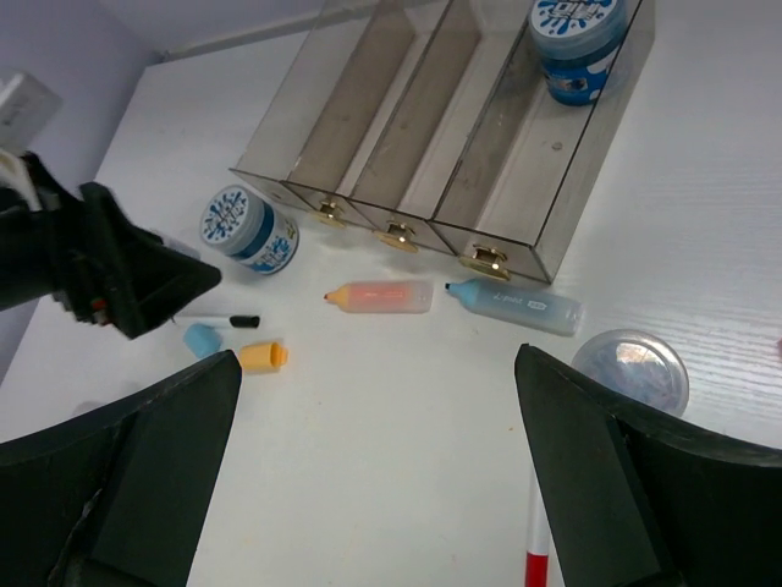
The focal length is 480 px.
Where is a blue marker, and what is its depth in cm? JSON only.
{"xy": [541, 311], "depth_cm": 33.1}
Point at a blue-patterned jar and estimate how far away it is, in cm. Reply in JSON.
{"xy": [577, 36], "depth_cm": 32.2}
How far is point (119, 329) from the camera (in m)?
0.315
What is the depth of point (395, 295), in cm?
39.4
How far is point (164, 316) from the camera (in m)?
0.338
